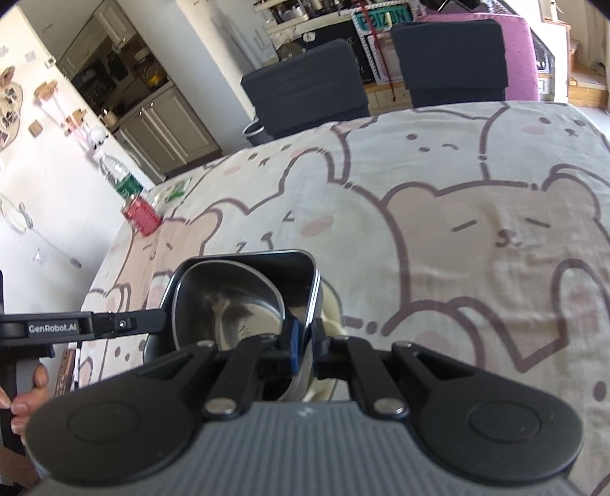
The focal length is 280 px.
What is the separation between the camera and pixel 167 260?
0.512 meters

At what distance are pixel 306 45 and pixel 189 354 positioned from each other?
84.89 inches

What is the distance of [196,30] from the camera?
1448 mm

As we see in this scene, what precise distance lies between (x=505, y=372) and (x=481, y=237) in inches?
6.24

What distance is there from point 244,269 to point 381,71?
2.007m

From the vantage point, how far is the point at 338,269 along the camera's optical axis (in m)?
0.344

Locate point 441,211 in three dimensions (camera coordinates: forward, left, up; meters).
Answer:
(0.330, -0.174, 0.061)

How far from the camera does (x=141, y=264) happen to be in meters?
0.553

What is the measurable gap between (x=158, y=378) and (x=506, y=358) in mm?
275

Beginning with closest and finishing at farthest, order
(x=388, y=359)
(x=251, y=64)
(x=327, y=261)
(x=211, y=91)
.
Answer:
1. (x=388, y=359)
2. (x=327, y=261)
3. (x=211, y=91)
4. (x=251, y=64)

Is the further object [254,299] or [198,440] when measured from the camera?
[254,299]

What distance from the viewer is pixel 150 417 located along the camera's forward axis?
4.7 centimetres

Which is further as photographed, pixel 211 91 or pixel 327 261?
pixel 211 91

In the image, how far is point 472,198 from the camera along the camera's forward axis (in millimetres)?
319

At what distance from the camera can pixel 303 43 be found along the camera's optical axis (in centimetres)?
158.0

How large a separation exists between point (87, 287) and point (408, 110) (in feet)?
4.220

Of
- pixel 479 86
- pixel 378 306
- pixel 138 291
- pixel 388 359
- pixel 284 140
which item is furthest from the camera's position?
pixel 479 86

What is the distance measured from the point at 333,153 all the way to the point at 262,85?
1.790 ft

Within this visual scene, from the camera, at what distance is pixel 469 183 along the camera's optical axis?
13.17 inches

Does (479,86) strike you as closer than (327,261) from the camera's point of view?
No

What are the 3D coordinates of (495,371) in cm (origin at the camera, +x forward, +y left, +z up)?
(20.4, -17.7, -10.3)

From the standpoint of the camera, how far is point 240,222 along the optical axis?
482 mm

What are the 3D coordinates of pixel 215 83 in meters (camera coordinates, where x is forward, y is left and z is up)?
(1.832, 0.693, 1.372)
